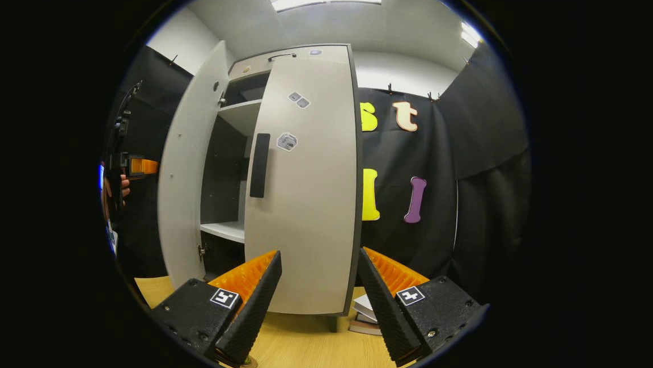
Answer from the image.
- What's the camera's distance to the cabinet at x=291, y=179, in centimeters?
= 34.7
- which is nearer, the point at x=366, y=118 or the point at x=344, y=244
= point at x=344, y=244
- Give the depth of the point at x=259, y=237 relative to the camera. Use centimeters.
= 32.5
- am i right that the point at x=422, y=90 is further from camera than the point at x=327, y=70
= yep
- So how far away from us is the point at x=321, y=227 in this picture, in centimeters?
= 34.0
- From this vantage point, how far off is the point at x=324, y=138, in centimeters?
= 36.7
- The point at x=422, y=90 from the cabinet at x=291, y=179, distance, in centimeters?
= 120.7
